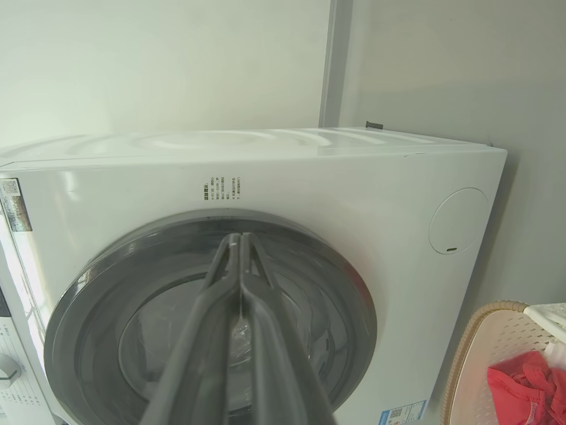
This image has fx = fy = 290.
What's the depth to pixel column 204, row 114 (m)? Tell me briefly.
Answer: Around 0.825 metres.
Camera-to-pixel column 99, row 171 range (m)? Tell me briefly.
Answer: I'd say 0.269 metres.
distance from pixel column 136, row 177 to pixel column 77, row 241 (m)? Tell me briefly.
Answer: Just about 0.099 metres.
